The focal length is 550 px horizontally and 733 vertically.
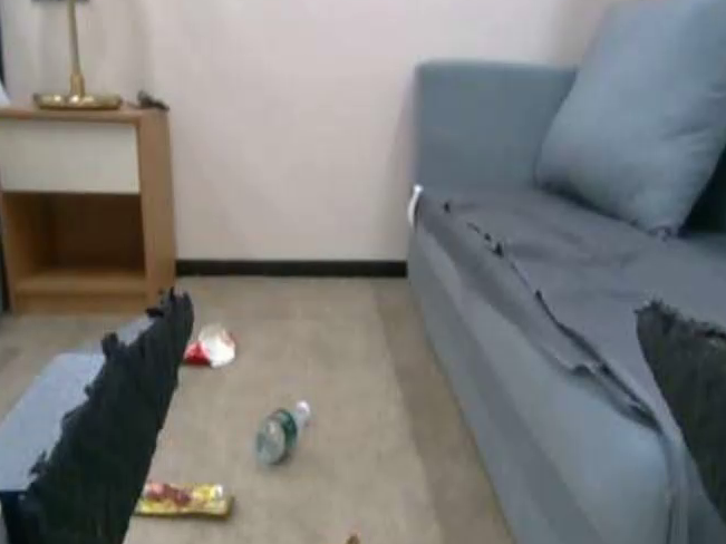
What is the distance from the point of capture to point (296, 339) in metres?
1.510

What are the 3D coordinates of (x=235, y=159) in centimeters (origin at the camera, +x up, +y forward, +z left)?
(28.4, 189.0, 43.4)

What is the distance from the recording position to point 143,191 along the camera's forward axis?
1.576 m

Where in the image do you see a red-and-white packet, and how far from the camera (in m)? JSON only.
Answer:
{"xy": [212, 347], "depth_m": 1.375}

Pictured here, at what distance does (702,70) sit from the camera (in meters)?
1.180

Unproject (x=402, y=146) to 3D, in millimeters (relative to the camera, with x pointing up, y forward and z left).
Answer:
(325, 1923, -138)

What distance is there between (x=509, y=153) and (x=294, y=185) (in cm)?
72.8

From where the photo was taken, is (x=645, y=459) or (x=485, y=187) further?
(x=485, y=187)

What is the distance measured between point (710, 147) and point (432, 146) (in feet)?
2.673

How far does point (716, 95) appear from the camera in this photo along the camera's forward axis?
3.785ft

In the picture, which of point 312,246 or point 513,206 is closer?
point 513,206

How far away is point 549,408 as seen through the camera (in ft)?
2.178

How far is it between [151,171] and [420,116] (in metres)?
0.843

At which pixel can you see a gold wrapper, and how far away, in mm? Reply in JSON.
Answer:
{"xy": [183, 498], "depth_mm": 913}

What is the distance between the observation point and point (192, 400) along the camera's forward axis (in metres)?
1.209

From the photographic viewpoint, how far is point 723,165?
1.264 metres

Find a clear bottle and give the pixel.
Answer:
[279,434]

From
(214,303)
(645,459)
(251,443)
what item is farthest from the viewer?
(214,303)

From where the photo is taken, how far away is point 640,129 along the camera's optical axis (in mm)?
1266

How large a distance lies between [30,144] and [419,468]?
1.231 metres
